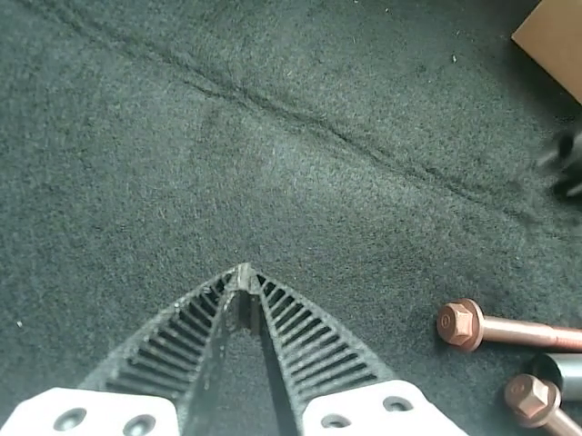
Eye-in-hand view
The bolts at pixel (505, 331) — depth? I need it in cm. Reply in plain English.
That's 16.6 cm.
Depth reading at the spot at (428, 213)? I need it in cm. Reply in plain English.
Roughly 19.4 cm from the viewpoint.
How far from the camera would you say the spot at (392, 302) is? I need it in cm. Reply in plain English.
Somewhere near 17.3 cm.
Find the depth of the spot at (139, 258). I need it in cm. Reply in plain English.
Somewhere near 17.7 cm.
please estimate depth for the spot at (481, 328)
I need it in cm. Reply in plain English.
It's 16.3 cm away.
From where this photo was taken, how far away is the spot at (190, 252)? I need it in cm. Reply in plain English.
It's roughly 17.7 cm from the lens.
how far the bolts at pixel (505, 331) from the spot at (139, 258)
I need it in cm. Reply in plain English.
15.4 cm
